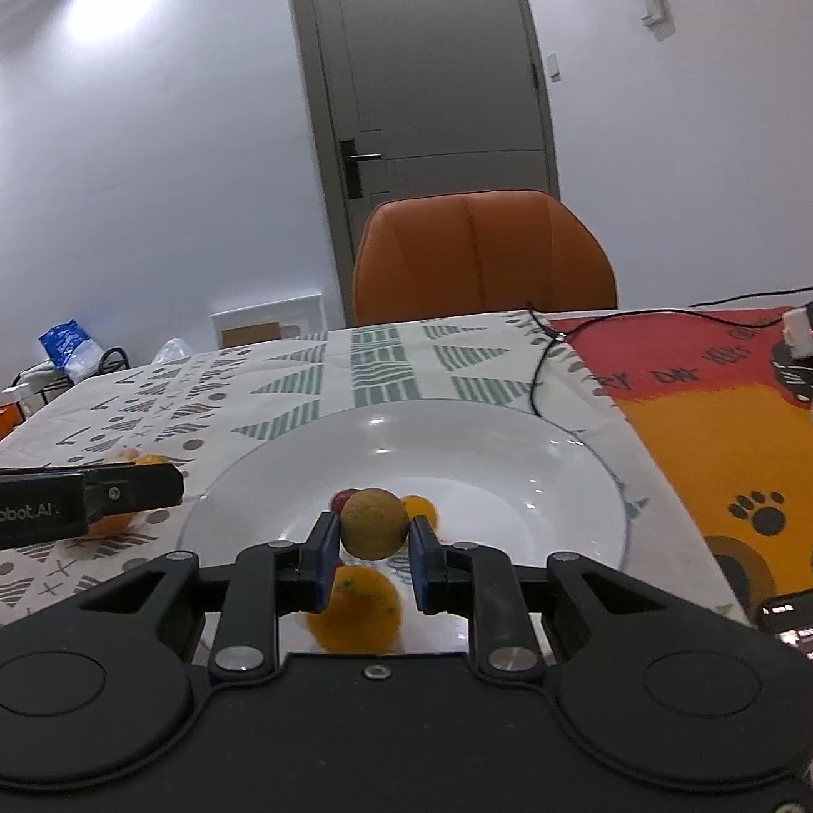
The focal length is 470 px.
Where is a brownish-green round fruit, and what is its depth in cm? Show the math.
Pixel: (373, 518)
Edges: (374, 488), (374, 560)
Apparent size = 560 - 488 = 72 px
True size: about 2.0 cm
Depth = focal length * true size / apparent size = 470 * 2.0 / 72 = 13.1 cm
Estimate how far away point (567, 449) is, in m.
0.225
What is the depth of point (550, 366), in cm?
38.6
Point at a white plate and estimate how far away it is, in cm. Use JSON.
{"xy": [508, 481], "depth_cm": 24.1}
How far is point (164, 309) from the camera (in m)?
1.757
